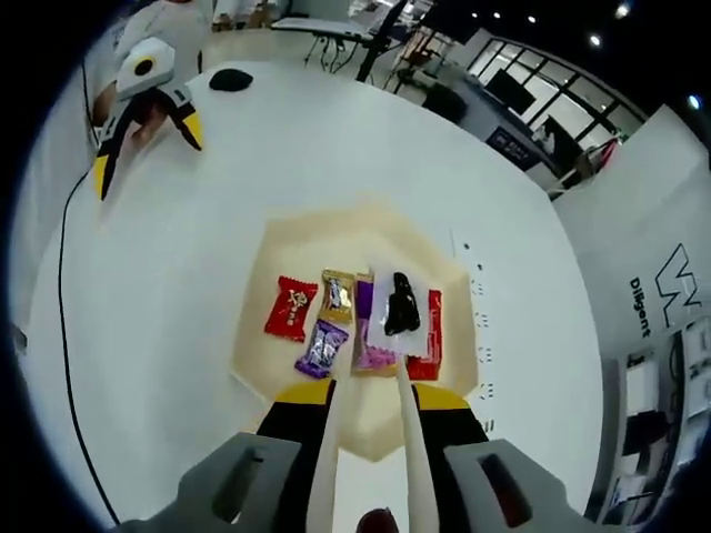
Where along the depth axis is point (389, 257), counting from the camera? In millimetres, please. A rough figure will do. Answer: 231 mm.
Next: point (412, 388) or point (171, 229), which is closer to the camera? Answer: Point (412, 388).
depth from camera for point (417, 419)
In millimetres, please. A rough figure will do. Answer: 76 mm.
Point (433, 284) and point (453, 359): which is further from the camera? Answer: Point (433, 284).
